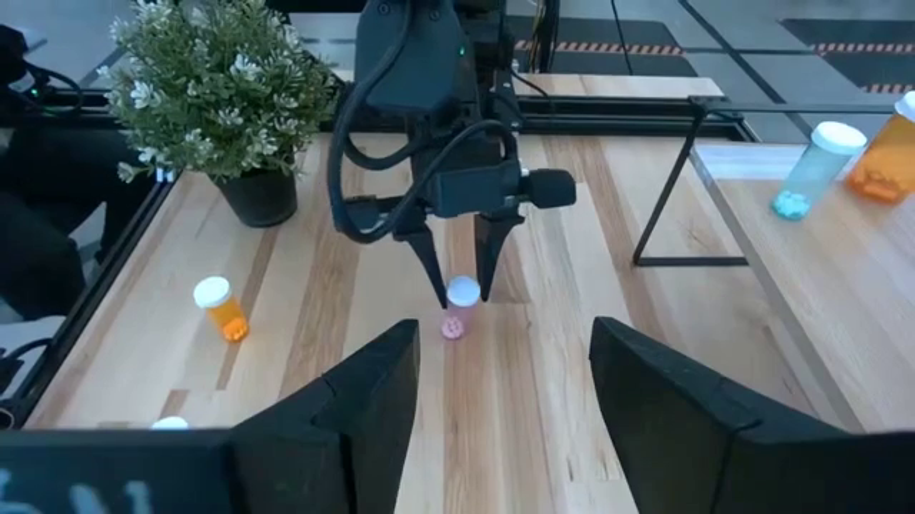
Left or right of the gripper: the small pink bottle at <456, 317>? From what I can see, left.
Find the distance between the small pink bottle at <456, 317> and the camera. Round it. The camera is 0.40 metres from the small pink bottle at <456, 317>.
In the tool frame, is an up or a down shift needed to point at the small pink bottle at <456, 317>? For pointing at the small pink bottle at <456, 317>, the required vertical shift in gripper coordinates is down.
